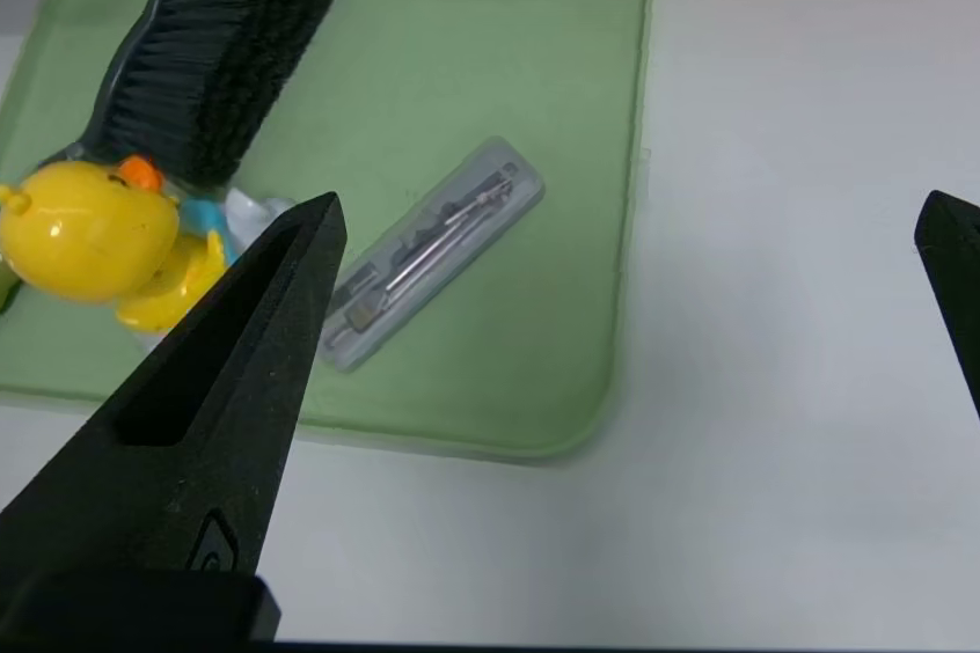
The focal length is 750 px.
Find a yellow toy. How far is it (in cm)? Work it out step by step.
Position in the image: (96, 246)
Endpoints: (49, 291), (161, 179)
Span in the image = √((161 − 49)² + (291 − 179)²) = 158 px
True span ≈ 5.5 cm
Depth = focal length × true span / span in the image = 750 × 5.5 / 158 = 26.1 cm
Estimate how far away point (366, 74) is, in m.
0.390
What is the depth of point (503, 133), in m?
0.359
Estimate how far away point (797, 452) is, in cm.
28.5
